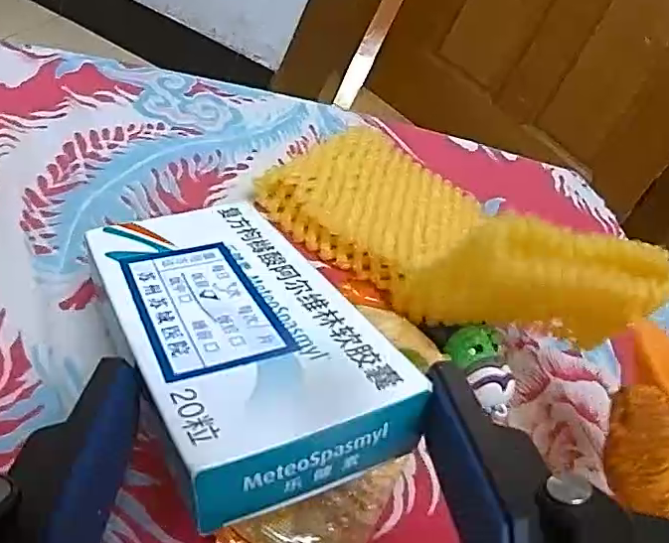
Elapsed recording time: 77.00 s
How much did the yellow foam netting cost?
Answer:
The photo doesn't show what it cost, so I can't tell.
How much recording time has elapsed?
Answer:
77.00 s
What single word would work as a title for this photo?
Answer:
Medicine
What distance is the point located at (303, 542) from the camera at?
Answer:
Roughly 0.137 m from the viewpoint.
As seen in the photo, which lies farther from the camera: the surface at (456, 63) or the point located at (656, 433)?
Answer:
The surface at (456, 63) sits farther back.
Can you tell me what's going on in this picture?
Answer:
A gripper's two dark jaws are on either side of a white and teal box, with a yellow foam net and other small items on a colorful patterned cloth.
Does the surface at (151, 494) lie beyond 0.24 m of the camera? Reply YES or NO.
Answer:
NO
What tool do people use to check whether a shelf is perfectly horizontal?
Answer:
A spirit level
